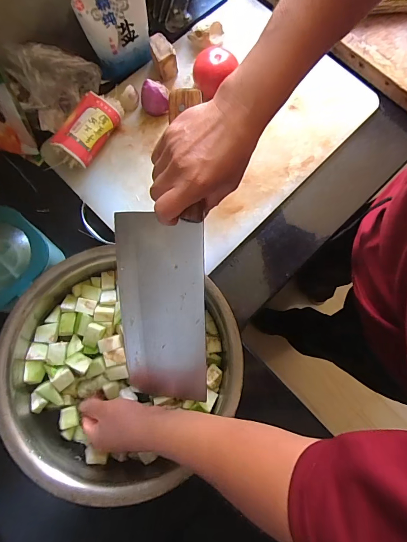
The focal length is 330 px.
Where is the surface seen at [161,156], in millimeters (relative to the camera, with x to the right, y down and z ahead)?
(-39, -108, 308)

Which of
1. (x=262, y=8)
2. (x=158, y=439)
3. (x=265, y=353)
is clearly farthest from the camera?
(x=265, y=353)

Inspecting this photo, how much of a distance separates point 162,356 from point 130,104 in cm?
42.1

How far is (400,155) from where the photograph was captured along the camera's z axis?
56.9 cm

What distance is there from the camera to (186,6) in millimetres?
616

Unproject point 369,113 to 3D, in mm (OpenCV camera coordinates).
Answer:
(292, -277, 562)

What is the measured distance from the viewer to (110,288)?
439mm

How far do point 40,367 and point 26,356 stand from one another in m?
0.02

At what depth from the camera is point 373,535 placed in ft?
0.58

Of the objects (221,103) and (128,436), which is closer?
(221,103)

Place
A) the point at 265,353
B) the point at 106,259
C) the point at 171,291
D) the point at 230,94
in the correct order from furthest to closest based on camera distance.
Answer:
the point at 265,353
the point at 106,259
the point at 171,291
the point at 230,94

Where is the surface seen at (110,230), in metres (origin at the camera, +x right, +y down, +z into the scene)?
(-0.145, -0.063, 0.516)

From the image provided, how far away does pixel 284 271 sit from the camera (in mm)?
518

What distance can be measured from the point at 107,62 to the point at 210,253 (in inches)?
14.88

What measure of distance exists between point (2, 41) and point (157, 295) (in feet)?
1.55

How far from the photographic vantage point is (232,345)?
1.290 ft

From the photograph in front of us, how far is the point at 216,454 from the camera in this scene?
0.29m

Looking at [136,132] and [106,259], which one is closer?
[106,259]

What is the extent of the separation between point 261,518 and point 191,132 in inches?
12.34

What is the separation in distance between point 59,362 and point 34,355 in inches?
1.23

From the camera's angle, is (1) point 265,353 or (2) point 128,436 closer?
(2) point 128,436

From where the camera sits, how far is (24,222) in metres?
0.47

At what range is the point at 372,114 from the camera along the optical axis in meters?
0.56
